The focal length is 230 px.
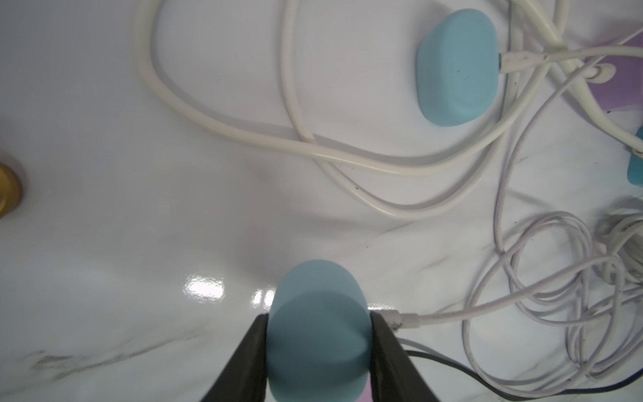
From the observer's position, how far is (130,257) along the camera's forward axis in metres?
0.120

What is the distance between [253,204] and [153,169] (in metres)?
0.053

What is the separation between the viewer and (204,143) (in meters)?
0.123

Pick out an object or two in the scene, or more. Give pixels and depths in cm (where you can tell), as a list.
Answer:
- thin white cable (458, 314)
- blue headset case (317, 342): 7.4 cm

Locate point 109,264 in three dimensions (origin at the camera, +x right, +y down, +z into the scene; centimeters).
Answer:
(-10.9, 3.0, 11.9)

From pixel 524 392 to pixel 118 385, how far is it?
0.298 metres

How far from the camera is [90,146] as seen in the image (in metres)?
0.112

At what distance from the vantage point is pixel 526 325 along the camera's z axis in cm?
19.4

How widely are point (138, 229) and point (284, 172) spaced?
81 millimetres

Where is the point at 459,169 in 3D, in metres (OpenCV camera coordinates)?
(0.095, -0.021, 0.161)

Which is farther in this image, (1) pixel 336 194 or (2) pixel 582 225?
(2) pixel 582 225

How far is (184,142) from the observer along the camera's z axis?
0.396ft

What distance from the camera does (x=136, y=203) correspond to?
0.119 m

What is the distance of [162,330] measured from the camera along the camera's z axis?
0.128 meters

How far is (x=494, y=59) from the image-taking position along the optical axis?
12.9cm

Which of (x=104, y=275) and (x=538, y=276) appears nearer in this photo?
(x=104, y=275)

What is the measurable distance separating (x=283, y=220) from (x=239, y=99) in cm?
6.7

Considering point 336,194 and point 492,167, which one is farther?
point 492,167
